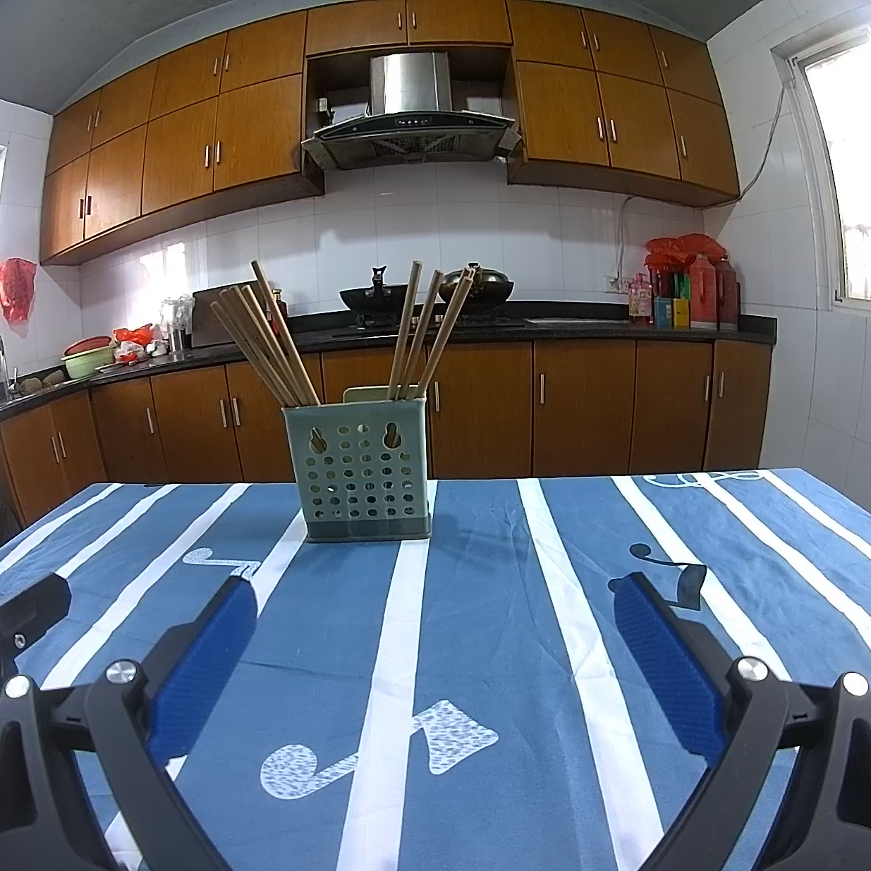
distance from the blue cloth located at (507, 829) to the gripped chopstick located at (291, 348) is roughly 37 centimetres
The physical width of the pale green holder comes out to 13 centimetres.
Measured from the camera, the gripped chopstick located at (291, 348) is 35 centimetres away.
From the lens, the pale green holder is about 40 centimetres away.
